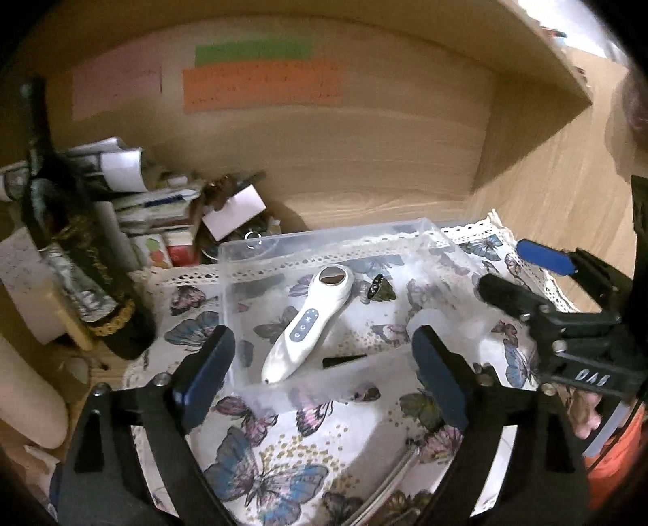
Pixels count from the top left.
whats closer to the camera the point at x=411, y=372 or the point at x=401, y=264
the point at x=411, y=372
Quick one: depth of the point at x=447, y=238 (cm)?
27.4 cm
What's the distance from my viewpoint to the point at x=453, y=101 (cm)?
32.1 cm
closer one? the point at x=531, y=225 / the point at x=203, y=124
the point at x=203, y=124
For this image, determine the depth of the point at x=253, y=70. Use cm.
23.1 cm
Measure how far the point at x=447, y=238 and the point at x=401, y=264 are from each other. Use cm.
8.8 cm
